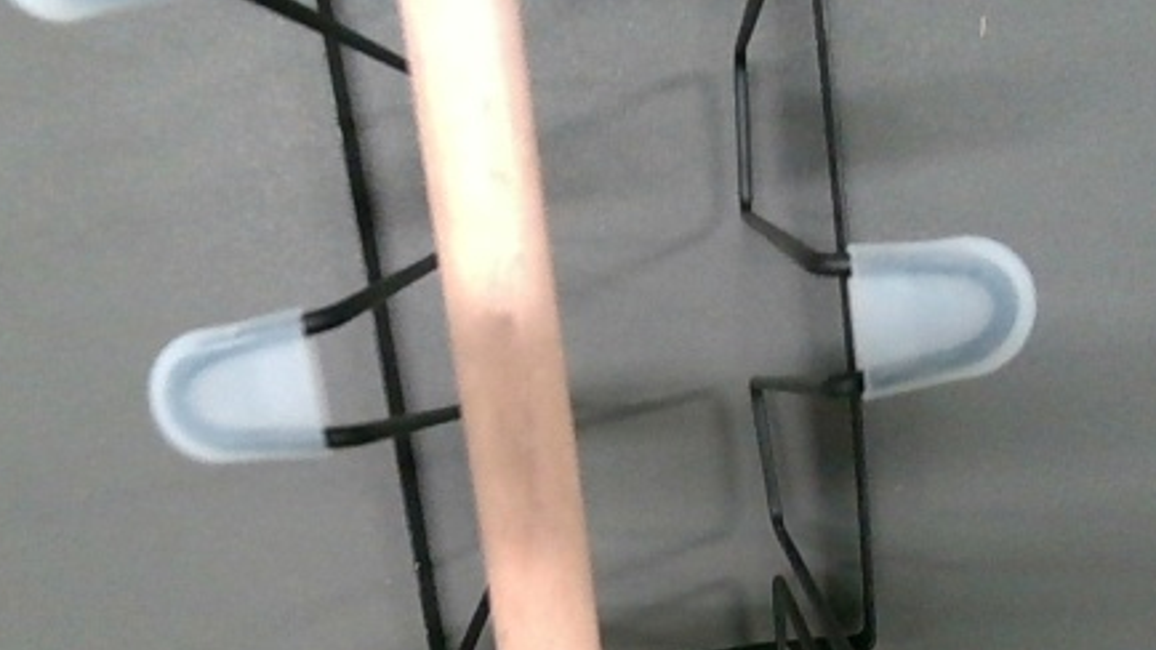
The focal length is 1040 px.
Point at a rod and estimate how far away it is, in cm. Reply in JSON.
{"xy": [520, 440], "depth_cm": 12.4}
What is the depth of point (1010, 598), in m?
0.31
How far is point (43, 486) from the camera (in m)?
0.32
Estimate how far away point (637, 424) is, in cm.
30.1
